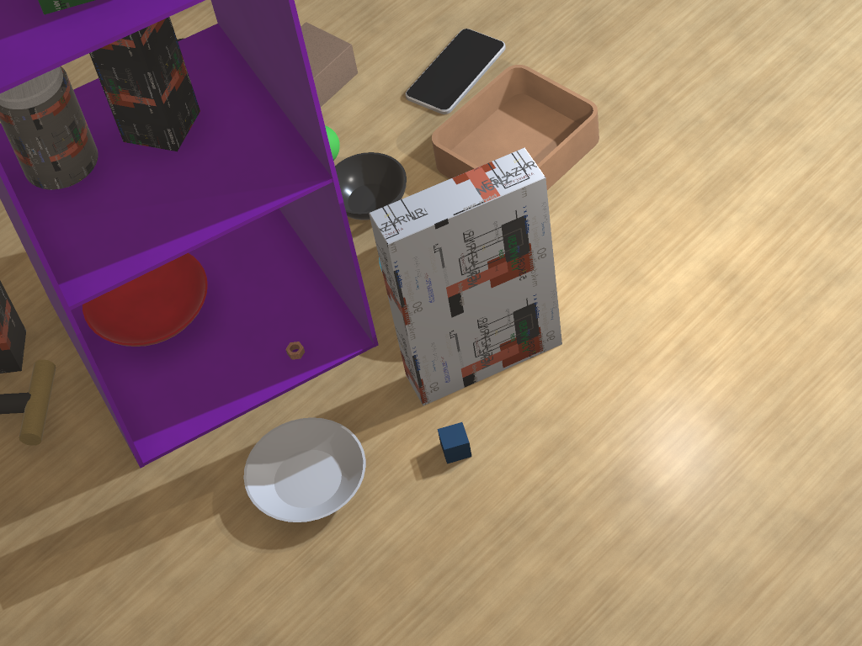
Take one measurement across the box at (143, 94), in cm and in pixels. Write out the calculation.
Physical size: about 9.2 cm
Edges: (110, 108), (188, 77)
Size in the image = sqrt((188 - 110)^2 + (108 - 77)^2) = 84 px
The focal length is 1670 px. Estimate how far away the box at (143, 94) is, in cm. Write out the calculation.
Distance = focal length * physical size / size in the image = 1670 * 9.2 / 84 = 182.9 cm
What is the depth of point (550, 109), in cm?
225.9
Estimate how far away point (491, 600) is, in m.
1.821
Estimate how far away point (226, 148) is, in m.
1.858
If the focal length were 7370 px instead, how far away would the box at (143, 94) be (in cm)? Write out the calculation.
Distance = focal length * physical size / size in the image = 7370 * 9.2 / 84 = 807.2 cm
